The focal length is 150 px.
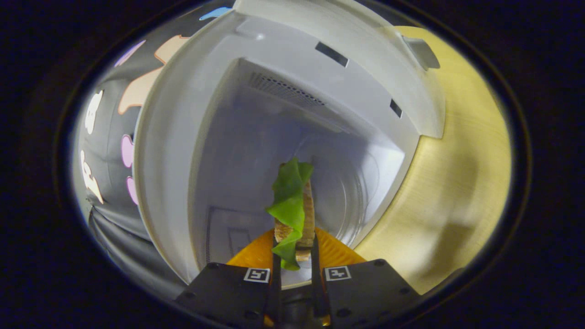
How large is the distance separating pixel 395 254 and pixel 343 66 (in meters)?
0.26

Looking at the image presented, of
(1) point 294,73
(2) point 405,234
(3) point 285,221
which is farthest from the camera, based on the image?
(2) point 405,234

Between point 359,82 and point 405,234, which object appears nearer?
point 359,82

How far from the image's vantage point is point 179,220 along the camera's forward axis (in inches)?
2.47

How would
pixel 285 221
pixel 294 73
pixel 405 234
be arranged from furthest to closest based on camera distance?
pixel 405 234, pixel 285 221, pixel 294 73

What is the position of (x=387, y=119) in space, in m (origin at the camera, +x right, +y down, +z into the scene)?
(0.084, -0.050, 0.104)

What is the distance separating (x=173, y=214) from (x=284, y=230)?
3.14 inches

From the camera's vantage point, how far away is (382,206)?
0.16 meters

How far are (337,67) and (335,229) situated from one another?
0.687 feet

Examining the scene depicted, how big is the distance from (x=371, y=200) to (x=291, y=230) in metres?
0.12

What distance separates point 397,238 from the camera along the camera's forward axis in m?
0.15

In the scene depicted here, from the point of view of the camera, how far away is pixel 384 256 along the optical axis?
14.9cm

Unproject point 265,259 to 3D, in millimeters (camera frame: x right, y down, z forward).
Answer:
(-19, 71, 80)

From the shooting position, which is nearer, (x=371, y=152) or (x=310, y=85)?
(x=310, y=85)

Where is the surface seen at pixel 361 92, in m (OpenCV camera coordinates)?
(0.049, -0.062, 0.084)

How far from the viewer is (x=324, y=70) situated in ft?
0.23

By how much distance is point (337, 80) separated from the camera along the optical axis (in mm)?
75

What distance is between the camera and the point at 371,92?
86mm

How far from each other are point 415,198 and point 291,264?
18.5cm

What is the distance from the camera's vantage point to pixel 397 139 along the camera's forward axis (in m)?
0.12

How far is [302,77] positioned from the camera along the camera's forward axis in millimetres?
69

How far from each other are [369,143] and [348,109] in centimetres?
9.8

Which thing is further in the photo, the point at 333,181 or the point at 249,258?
the point at 333,181
